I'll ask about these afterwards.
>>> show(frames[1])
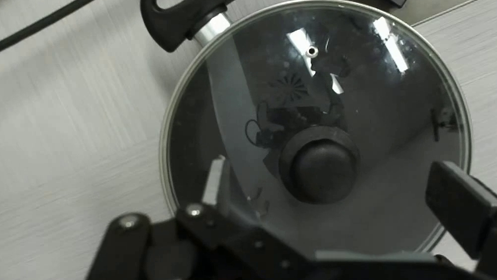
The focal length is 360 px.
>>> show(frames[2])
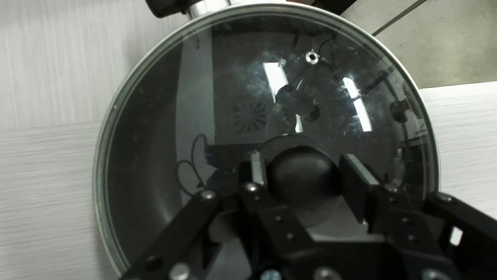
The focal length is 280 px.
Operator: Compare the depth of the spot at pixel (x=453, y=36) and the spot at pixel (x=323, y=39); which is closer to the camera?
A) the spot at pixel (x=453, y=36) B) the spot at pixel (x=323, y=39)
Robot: B
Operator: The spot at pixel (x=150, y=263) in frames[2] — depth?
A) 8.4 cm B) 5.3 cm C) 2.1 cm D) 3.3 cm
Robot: A
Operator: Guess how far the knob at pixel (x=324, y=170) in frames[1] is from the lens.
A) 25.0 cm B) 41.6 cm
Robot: A
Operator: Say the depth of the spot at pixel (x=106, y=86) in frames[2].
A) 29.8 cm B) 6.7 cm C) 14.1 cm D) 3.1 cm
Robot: A
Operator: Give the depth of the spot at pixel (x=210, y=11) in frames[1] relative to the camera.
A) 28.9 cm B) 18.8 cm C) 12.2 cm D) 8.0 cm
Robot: A
